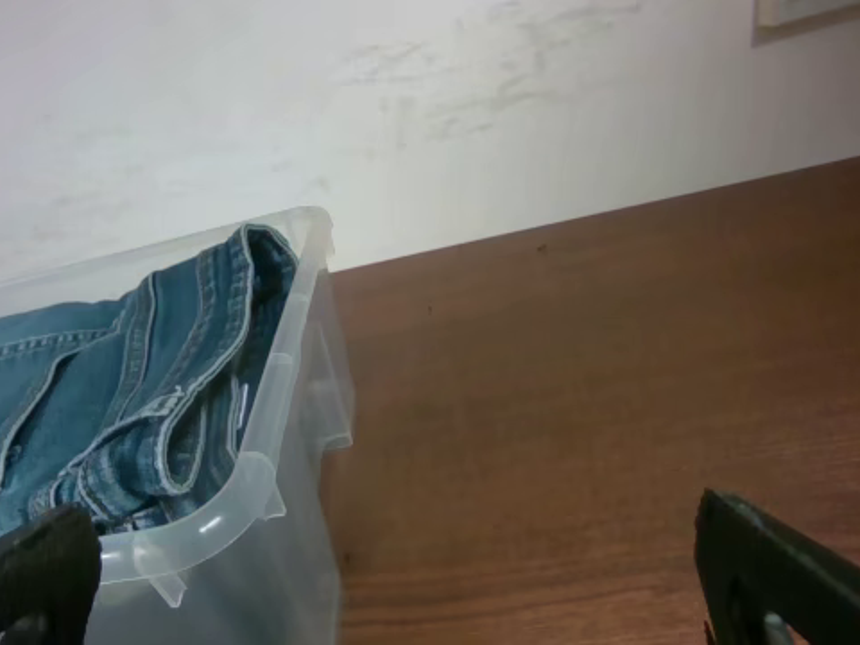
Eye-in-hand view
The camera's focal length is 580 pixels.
how far is the blue cloth at pixel x=74, y=402 away from the gripper tips
(Unit: metres)
0.243
how far is the container at pixel x=224, y=576 away from the gripper tips
(Unit: metres)
0.149
